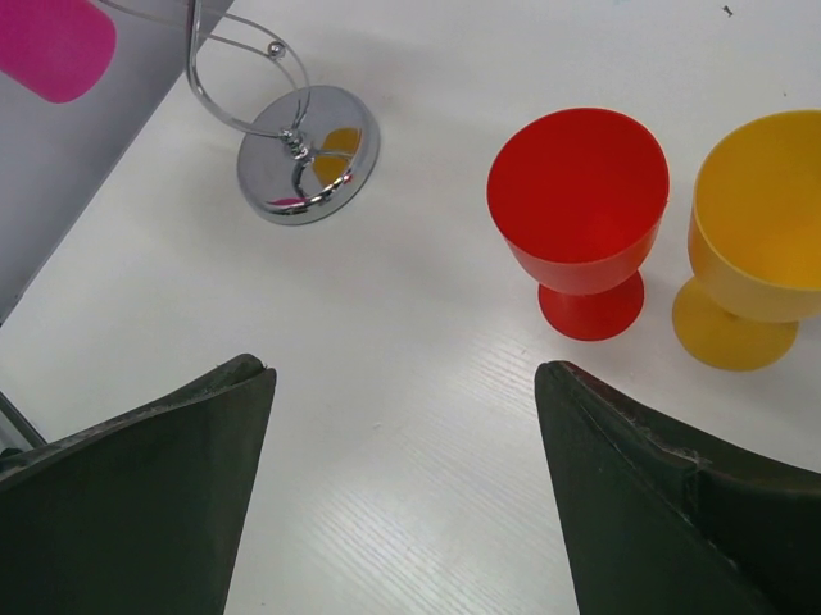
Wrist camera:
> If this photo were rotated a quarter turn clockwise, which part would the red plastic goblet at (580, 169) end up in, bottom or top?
bottom
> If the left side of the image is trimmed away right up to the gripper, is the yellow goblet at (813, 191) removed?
no
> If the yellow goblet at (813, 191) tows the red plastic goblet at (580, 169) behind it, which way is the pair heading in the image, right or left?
right
